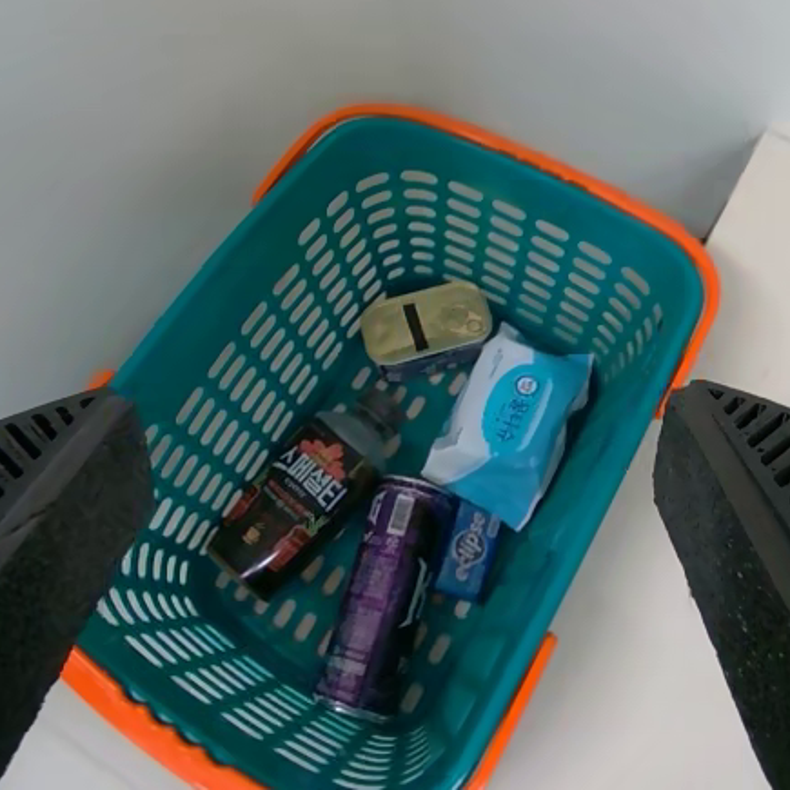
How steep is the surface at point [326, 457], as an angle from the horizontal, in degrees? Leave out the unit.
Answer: 2
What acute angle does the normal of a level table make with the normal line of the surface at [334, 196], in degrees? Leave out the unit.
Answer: 84
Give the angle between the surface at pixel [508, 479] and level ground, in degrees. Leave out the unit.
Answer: 30
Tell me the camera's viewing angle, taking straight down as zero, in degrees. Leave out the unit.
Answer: 21
